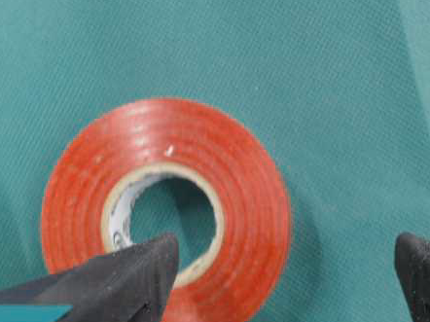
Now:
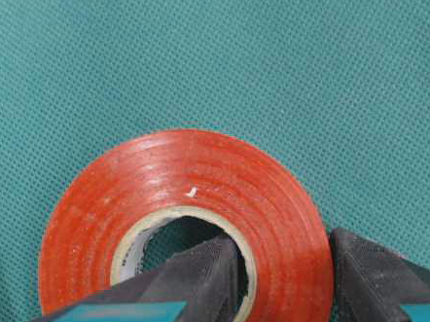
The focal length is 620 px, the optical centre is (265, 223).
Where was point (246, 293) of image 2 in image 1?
[214, 235]
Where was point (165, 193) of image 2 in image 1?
[147, 152]
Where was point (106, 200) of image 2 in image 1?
[98, 159]
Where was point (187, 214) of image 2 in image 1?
[165, 169]
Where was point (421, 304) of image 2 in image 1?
on the gripper
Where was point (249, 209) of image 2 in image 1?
[220, 164]
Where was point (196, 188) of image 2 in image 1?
[172, 147]
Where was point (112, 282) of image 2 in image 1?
[105, 227]
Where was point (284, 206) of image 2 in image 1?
[249, 161]
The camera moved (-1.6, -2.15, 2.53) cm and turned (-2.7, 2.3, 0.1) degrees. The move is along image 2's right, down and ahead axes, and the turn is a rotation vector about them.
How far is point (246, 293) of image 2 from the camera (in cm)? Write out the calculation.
Match in image 1: (214, 235)
Lens distortion: small
Without the rotation = (214, 235) rotated by (2.7, -2.3, -0.1) degrees = (189, 206)
Shift in y = 206 - 293 = -87 px
Pixels from centre = 206 - 223 = -17 px
Depth = (focal length × move down - pixels from centre × move ahead) / shift = (620 × (-2.15) - (-17) × 2.53) / (-87) = (-1333 - (-43.01)) / (-87) = -1289.99 / (-87) = 14.8 cm
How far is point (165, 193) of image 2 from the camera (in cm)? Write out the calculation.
Match in image 1: (147, 152)
Lens distortion: small
Without the rotation = (147, 152) rotated by (2.7, -2.3, -0.1) degrees = (120, 122)
Shift in y = 122 - 193 = -71 px
Pixels from centre = 122 - 223 = -101 px
Depth = (focal length × move down - pixels from centre × move ahead) / shift = (620 × (-2.15) - (-101) × 2.53) / (-71) = (-1333 - (-255.53)) / (-71) = -1077.47 / (-71) = 15.2 cm
